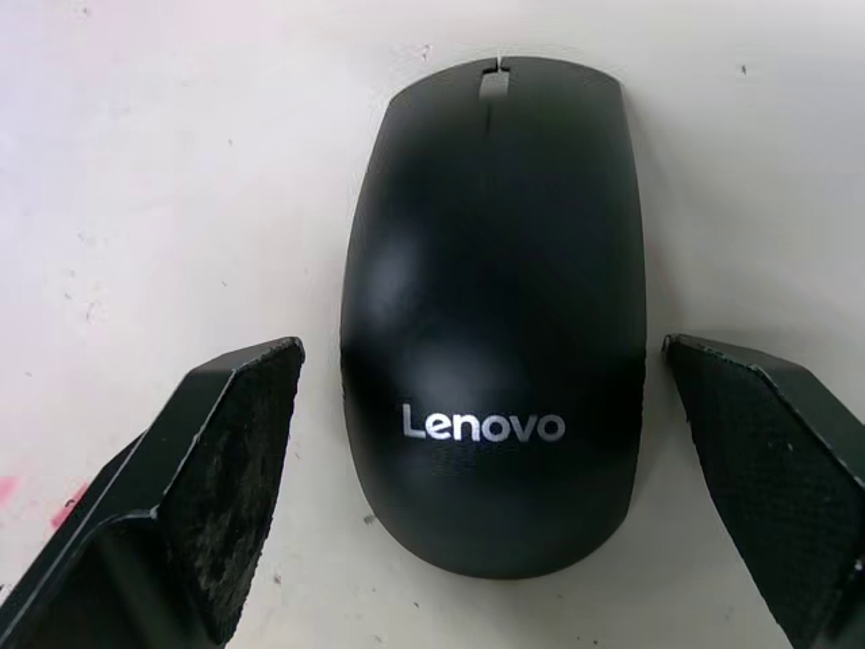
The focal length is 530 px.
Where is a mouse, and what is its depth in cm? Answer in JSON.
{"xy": [493, 323], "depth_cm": 8.5}
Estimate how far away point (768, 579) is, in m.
0.070
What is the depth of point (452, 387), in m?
0.084
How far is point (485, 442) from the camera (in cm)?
8.2
